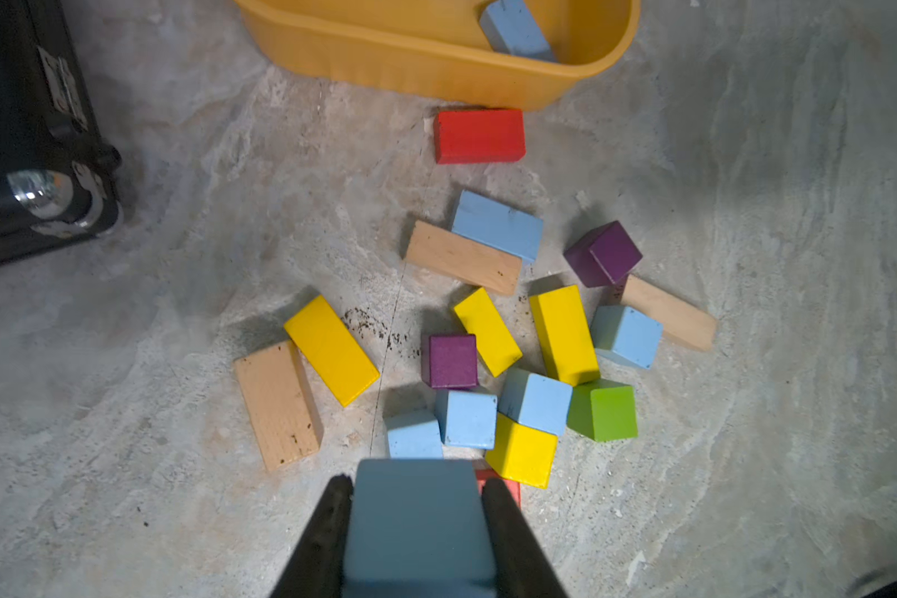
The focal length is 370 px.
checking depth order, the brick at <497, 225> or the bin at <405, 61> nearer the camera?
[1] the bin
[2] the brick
1
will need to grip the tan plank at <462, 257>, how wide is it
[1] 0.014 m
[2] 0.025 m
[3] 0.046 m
2
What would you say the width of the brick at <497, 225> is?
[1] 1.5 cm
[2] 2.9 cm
2
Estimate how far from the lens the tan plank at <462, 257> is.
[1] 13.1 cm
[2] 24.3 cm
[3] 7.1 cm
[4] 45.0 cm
2
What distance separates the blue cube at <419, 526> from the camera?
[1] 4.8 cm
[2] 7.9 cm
2
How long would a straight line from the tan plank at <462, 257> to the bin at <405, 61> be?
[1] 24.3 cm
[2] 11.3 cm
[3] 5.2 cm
2
